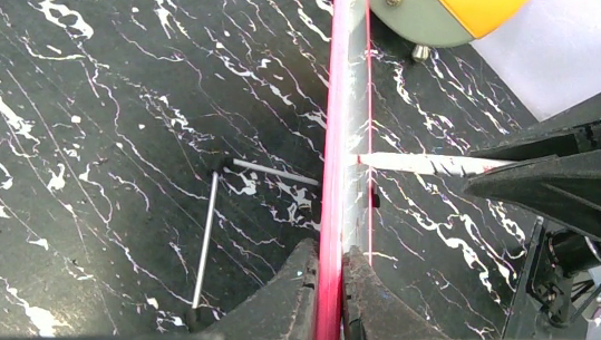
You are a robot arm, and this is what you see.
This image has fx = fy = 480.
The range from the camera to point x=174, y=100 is 17.2 inches.
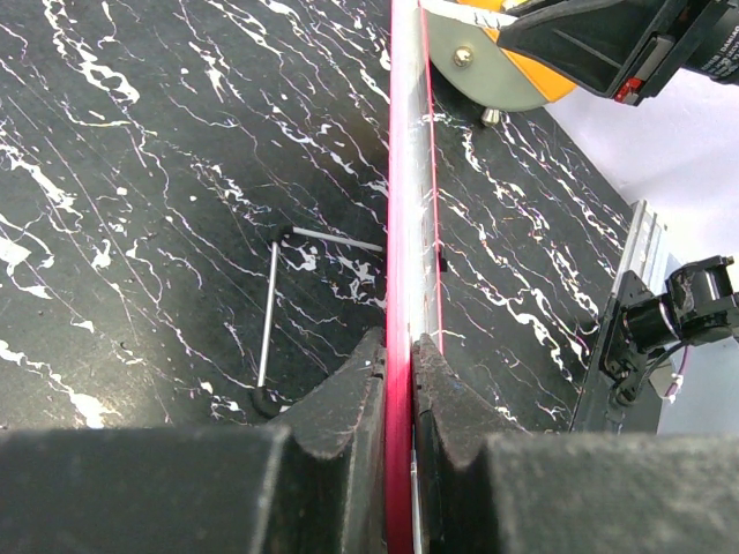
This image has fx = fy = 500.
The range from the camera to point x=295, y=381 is 14.9 inches.
